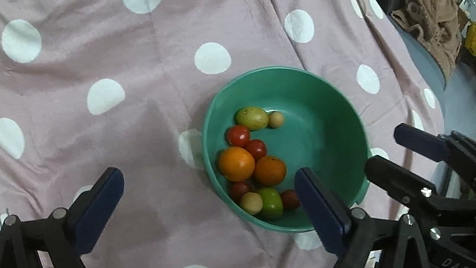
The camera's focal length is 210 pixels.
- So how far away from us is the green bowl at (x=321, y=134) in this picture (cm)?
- 28.2 centimeters
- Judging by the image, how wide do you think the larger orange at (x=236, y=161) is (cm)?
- 4.4 centimeters
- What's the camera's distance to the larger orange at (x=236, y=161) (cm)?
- 23.4 centimeters
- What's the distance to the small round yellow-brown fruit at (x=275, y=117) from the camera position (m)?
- 0.288 meters
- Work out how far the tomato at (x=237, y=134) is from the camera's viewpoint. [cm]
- 27.1 centimeters
